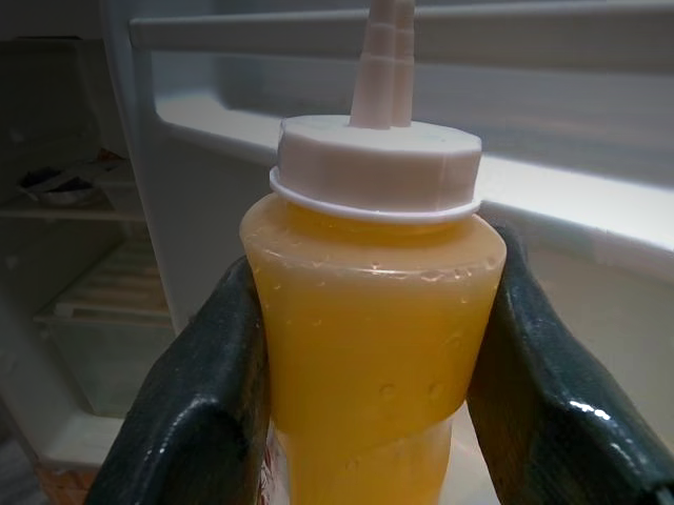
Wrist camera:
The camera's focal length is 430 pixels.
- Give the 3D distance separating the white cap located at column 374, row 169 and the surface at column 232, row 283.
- 3.1 centimeters.
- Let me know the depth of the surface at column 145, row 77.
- 23.6 centimeters.
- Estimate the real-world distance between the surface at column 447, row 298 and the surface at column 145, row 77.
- 23.6 centimeters.
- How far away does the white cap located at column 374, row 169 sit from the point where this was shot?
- 5.8 centimeters.
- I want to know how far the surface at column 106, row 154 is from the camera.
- 67.0 centimeters.
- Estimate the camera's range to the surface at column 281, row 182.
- 6.7 centimeters.
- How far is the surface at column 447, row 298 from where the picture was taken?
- 6.1 centimeters.
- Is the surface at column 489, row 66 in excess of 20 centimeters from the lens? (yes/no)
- No.
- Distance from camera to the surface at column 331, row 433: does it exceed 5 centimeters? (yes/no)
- Yes.
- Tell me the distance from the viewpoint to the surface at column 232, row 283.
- 7.1 centimeters.
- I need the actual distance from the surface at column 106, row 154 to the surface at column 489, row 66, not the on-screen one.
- 69.6 centimeters.
